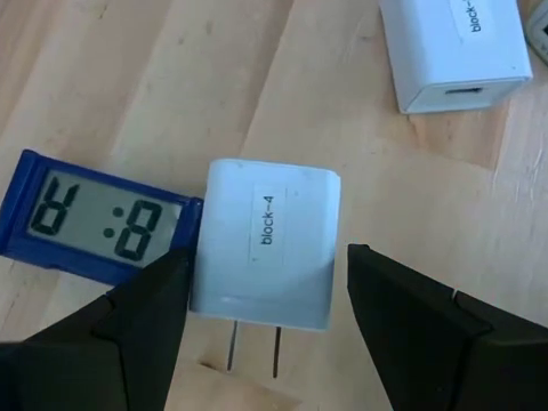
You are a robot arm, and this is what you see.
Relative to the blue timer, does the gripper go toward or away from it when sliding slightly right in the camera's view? Away from
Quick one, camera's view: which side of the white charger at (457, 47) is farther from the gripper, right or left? Right
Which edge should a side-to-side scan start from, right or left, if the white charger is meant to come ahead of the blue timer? Right
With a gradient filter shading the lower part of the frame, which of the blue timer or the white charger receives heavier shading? The blue timer
